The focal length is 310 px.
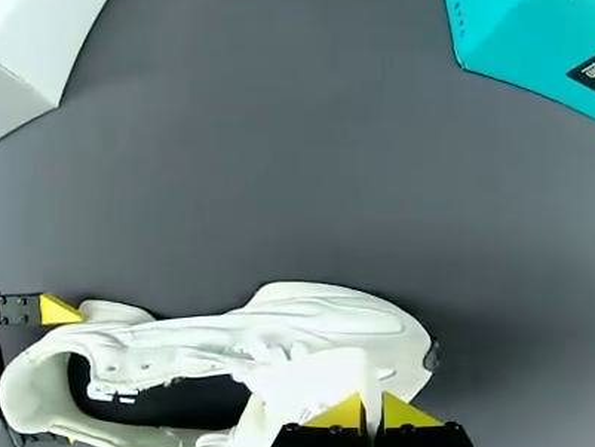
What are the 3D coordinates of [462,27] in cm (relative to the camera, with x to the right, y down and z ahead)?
(13.3, -19.1, 21.9)

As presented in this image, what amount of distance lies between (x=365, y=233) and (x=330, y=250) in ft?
0.093

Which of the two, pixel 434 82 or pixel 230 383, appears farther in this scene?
pixel 434 82

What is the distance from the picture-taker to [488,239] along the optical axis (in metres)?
0.217

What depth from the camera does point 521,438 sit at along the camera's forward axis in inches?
7.46

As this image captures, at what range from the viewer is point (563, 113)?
0.763 feet

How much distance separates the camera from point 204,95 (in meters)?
0.241

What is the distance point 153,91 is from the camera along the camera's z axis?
24.4 centimetres

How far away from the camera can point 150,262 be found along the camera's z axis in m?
0.224

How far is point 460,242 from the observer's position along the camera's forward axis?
8.56 inches

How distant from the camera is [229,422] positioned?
0.654 feet

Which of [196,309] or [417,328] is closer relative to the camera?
[417,328]

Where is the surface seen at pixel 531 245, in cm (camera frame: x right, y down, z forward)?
(20.1, 1.2, 21.5)

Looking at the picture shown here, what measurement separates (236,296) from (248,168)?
0.093 m

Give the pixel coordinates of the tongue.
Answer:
(309, 392)

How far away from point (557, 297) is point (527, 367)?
73 millimetres

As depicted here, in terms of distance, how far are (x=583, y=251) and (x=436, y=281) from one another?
177mm

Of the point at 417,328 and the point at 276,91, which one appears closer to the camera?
the point at 417,328
